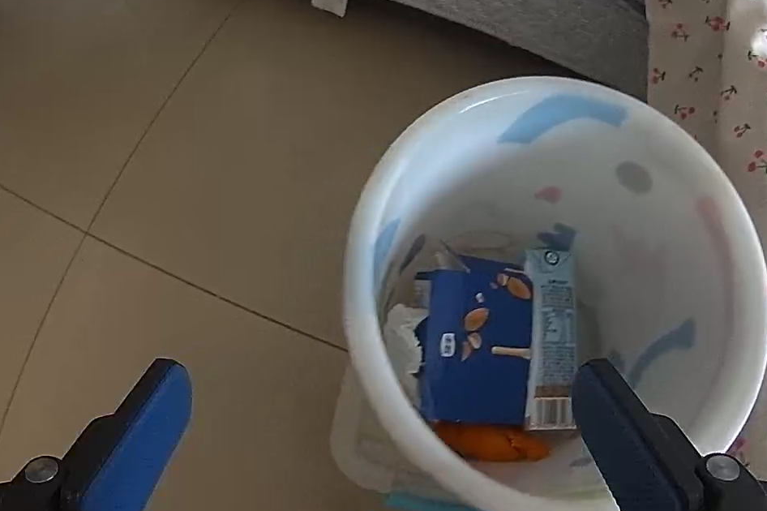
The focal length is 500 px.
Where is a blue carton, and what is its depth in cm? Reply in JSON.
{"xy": [473, 336], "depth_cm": 28.0}
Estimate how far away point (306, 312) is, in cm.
46.2
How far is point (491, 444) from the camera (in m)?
0.264
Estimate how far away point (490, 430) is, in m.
0.269
